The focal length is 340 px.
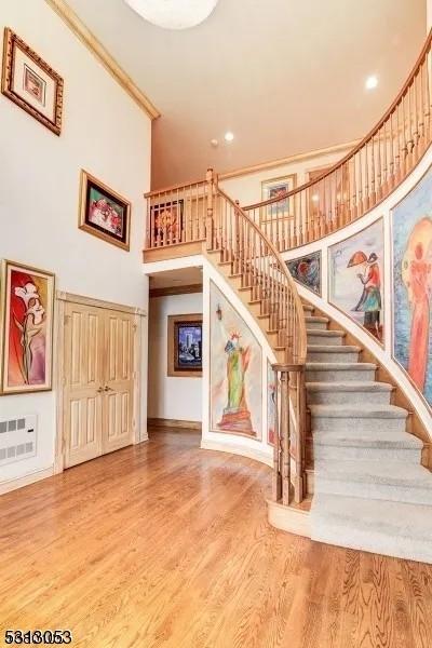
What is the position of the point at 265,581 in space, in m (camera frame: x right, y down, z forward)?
(0.30, 1.58, 2.11)

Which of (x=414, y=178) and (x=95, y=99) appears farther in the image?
(x=95, y=99)

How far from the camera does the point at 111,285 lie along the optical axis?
5195 mm

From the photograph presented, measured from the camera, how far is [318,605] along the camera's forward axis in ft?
6.27

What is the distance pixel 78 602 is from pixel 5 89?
471 cm

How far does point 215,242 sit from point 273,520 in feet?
12.8

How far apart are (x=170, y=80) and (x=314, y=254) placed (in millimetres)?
3696

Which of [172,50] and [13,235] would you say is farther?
[172,50]

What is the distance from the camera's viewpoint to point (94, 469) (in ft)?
14.0

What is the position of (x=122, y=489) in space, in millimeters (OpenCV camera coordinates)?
(-981, 1741, 3605)

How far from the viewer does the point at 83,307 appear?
4.67m

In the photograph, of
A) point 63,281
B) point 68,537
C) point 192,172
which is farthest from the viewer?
point 192,172

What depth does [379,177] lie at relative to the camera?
433 cm

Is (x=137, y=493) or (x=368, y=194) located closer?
(x=137, y=493)

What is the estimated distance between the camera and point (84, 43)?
4836 mm

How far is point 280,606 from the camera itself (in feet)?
6.24

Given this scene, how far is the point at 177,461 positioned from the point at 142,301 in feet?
8.71

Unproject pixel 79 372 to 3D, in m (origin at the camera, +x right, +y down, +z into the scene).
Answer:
(-1.81, 0.64, 4.55)

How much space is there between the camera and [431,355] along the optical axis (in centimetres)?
318

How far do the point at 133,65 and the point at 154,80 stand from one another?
40 cm

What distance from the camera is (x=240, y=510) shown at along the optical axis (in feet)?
10.2

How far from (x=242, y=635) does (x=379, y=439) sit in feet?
6.97

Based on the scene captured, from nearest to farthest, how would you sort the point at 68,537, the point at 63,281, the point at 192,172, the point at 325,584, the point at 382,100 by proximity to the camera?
1. the point at 325,584
2. the point at 68,537
3. the point at 63,281
4. the point at 382,100
5. the point at 192,172
